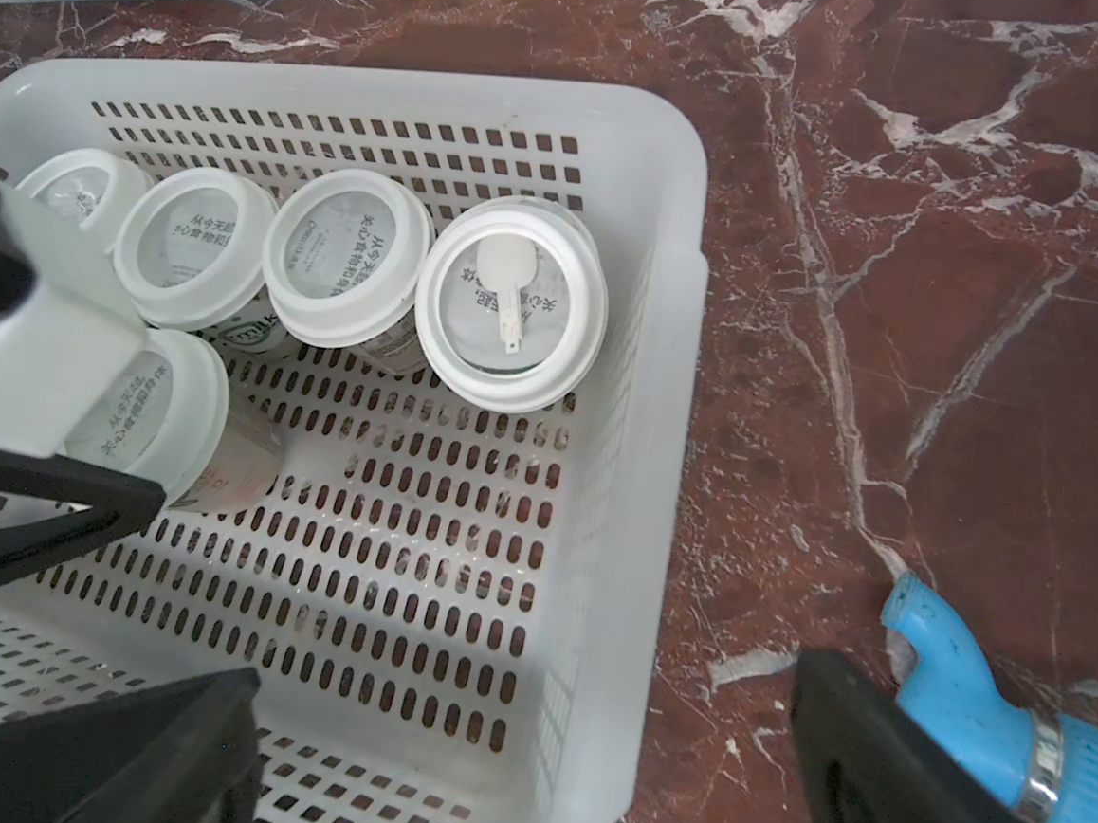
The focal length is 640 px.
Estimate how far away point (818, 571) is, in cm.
25.2
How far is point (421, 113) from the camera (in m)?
0.259
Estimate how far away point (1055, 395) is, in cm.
26.1
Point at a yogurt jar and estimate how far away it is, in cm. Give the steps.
Position in the image: (354, 229)
Opposite edges: (342, 347), (353, 168)
Size in the image = sqrt((353 - 342)^2 + (347 - 168)^2) = 179 px
True size ≈ 7.0 cm
Distance = focal length * true size / size in the image = 640 * 7.0 / 179 = 25.0 cm
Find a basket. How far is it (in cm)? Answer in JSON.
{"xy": [436, 585], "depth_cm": 27.4}
